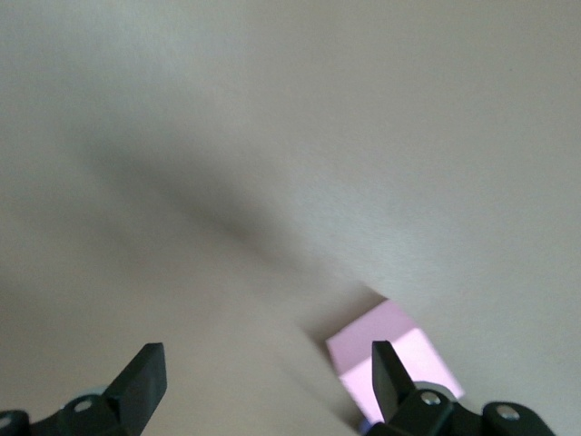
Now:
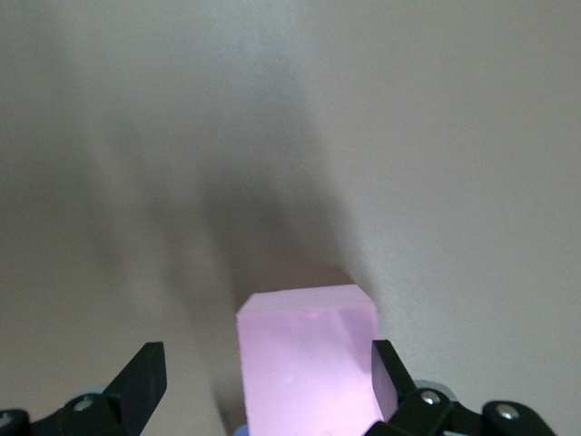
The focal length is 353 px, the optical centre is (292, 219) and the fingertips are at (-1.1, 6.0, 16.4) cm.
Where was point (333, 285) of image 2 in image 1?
[374, 308]
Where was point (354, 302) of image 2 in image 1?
[404, 326]
